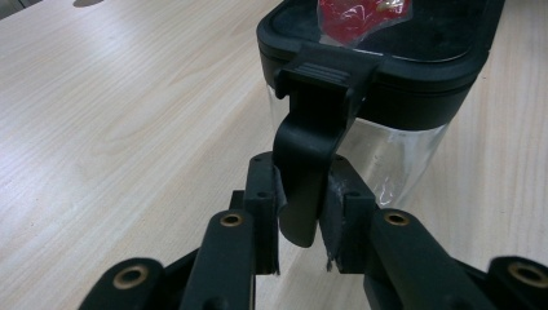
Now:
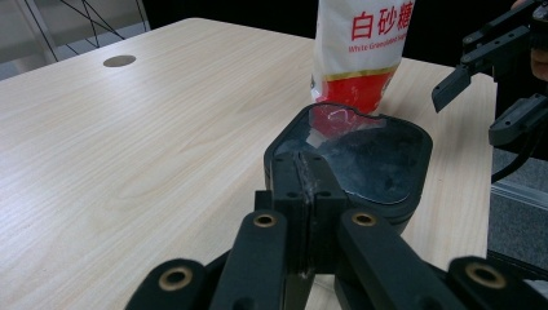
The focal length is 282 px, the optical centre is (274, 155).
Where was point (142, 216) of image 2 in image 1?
[134, 157]
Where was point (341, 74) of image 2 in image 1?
out of view
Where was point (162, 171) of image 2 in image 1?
[151, 107]
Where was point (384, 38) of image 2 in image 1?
out of view
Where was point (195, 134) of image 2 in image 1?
[185, 64]
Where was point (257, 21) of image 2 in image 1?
out of view
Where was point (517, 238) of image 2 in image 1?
out of view
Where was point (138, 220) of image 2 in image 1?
[130, 161]
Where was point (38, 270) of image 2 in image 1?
[25, 225]
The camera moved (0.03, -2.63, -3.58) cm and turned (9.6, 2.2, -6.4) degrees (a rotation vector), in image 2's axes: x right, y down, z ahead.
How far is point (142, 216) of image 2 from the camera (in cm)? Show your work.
In image 1: (134, 157)
Lens distortion: small
With the camera's turn undone = (134, 157) rotated by (-9.6, -2.2, 6.4) degrees = (117, 188)
Parallax in y = 188 − 216 = -28 px
Pixels from centre = 188 − 155 = 33 px
Depth = (focal length × move down − pixels from centre × move ahead) / parallax = (282 × (-2.63) − 33 × (-3.58)) / (-28) = (-741.66 − (-118.14)) / (-28) = -623.52 / (-28) = 22.3 cm
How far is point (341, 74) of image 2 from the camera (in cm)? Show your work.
In image 1: out of view, so can't triangulate
Depth by eye ≈ 25.7 cm
